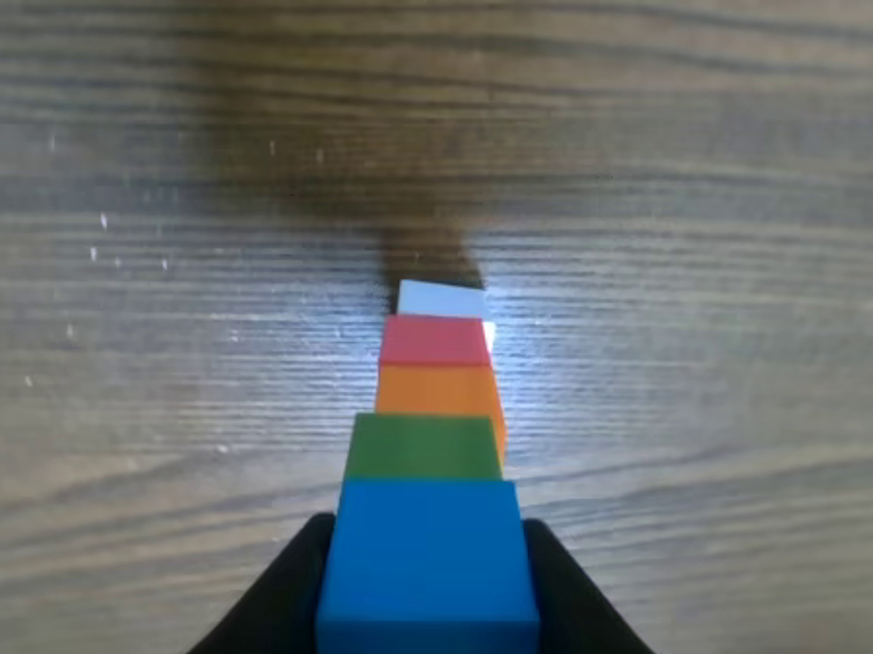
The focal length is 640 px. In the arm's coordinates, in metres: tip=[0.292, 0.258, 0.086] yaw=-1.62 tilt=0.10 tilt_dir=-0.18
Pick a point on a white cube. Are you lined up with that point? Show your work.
White cube: at (441, 301)
Spot straight below the gripper: (425, 551)
Gap right in the image ~ 0.005 m
Gap up in the image ~ 0.009 m
Image right, in the arm's axes = (cos(yaw), sin(yaw)) = (cos(-1.62), sin(-1.62)) = (-0.049, -0.999)
Image up, in the arm's axes = (-sin(yaw), cos(yaw)) = (0.999, -0.049)
Move = gap right * image right + gap up * image up = 0.005 * (-0.049, -0.999) + 0.009 * (0.999, -0.049) = (0.009, -0.005) m
New position = tip + move = (0.292, 0.258) + (0.009, -0.005) = (0.301, 0.253) m
Length of the move = sqrt(0.009**2 + (-0.005)**2) = 0.010 m
Lined up (within 0.02 m)? 0.010 < 0.02, so yes
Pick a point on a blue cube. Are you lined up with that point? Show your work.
Blue cube: at (427, 563)
Spot straight below the gripper: (425, 551)
Gap right in the image ~ 0.001 m
Gap up in the image ~ 0.009 m
Image right, in the arm's axes = (cos(yaw), sin(yaw)) = (cos(-1.62), sin(-1.62)) = (-0.049, -0.999)
Image up, in the arm's axes = (-sin(yaw), cos(yaw)) = (0.999, -0.049)
Move = gap right * image right + gap up * image up = 0.001 * (-0.049, -0.999) + 0.009 * (0.999, -0.049) = (0.009, -0.001) m
New position = tip + move = (0.292, 0.258) + (0.009, -0.001) = (0.301, 0.257) m
Length of the move = sqrt(0.009**2 + (-0.001)**2) = 0.009 m
Lined up (within 0.02 m)? 0.009 < 0.02, so yes
